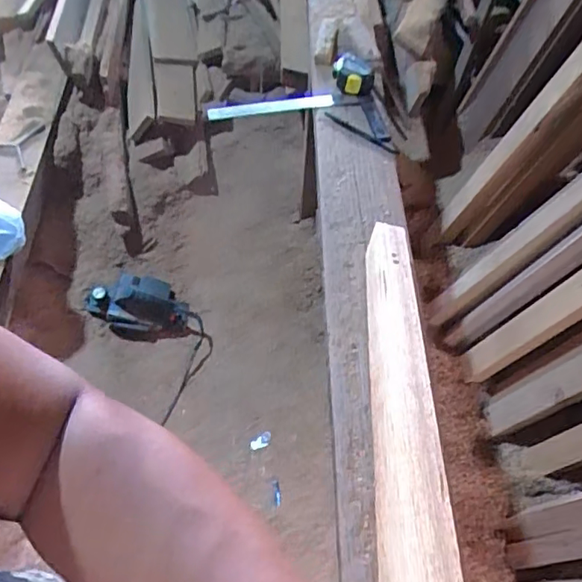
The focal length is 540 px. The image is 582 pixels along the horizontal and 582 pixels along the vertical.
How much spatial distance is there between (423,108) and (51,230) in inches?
39.37

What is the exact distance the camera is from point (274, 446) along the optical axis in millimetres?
1385

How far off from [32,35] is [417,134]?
1.080 meters

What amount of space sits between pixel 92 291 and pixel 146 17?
2.656ft

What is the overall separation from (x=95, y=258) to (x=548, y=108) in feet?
3.876

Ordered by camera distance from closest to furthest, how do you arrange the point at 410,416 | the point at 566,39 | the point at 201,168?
the point at 410,416 < the point at 566,39 < the point at 201,168

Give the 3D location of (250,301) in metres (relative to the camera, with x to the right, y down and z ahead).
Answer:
(-0.119, 0.032, 1.585)

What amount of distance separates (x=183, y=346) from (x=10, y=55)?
98.2cm

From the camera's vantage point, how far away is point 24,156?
1.315 meters

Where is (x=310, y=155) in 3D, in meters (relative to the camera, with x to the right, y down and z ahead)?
(0.051, -0.349, 1.393)

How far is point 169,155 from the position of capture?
60.59 inches

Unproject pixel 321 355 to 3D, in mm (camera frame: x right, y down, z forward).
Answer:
(80, 171, 1431)

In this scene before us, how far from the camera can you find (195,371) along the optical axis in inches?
58.29

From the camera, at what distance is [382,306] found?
609 mm

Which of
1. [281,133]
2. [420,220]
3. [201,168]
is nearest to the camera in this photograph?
[420,220]

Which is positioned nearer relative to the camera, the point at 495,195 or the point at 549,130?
the point at 549,130

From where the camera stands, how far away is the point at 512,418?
103.8cm

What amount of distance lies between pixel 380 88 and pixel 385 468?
659 mm

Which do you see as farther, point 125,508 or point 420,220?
point 420,220

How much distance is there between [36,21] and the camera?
1.470 metres

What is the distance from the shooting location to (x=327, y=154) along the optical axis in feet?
2.878

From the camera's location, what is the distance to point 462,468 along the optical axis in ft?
3.304

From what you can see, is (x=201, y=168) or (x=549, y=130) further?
(x=201, y=168)
